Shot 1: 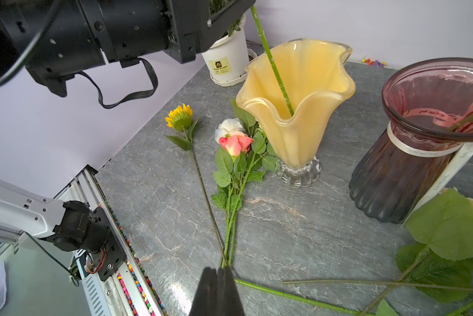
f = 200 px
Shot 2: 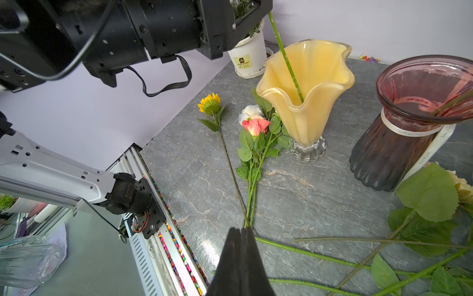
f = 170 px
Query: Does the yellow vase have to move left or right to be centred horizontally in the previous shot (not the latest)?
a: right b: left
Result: b
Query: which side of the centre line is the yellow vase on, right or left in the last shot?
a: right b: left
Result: a
